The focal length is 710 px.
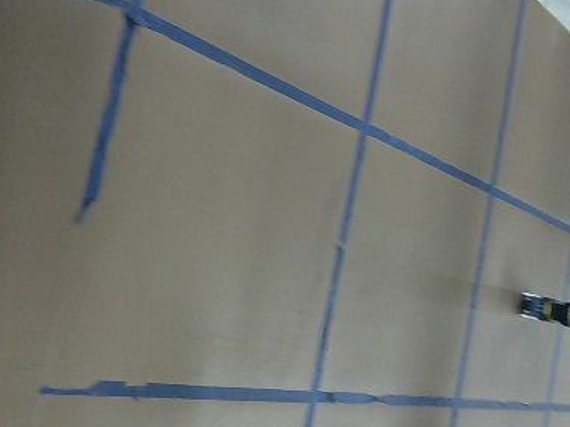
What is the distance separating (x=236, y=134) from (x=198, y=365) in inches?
6.23

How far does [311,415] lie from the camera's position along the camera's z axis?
545mm

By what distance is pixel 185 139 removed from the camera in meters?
0.460

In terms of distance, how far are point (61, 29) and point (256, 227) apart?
0.598 feet

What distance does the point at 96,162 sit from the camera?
1.399ft

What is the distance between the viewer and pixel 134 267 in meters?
0.446

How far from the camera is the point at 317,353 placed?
1.777ft

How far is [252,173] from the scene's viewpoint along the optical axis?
49.3cm

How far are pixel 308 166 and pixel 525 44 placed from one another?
0.944 ft

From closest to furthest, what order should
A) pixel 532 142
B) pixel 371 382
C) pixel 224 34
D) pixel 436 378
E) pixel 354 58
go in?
pixel 224 34
pixel 354 58
pixel 371 382
pixel 436 378
pixel 532 142

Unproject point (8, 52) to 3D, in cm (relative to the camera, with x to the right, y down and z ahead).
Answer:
(-15.1, -8.8, 39.1)

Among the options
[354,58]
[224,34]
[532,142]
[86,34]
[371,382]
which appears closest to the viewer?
[86,34]

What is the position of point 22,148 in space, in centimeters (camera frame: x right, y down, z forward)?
(-14.7, -3.6, 40.0)

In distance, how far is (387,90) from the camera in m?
0.567

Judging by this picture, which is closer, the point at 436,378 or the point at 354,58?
the point at 354,58

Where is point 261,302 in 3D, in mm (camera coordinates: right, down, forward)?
(-17, 64, 506)

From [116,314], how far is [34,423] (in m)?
0.077

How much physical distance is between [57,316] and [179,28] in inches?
7.58

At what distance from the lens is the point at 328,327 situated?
546 millimetres

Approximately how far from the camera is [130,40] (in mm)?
433

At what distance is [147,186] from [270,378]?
17.2cm

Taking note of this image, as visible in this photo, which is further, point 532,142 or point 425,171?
point 532,142

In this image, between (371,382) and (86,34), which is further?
(371,382)
